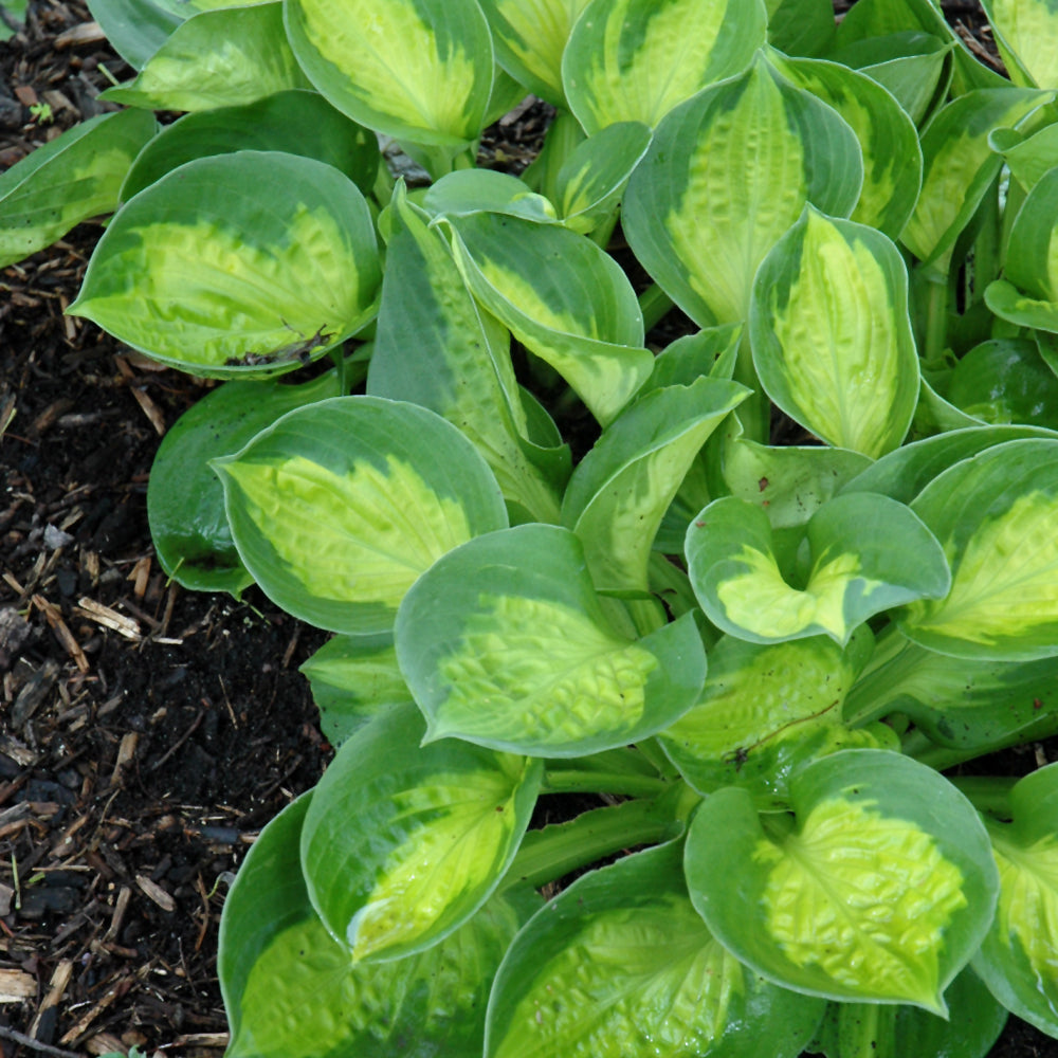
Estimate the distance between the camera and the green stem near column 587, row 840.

673 millimetres.

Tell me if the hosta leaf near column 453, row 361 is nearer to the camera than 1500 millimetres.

Yes.

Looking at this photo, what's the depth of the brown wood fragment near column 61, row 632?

789 millimetres.

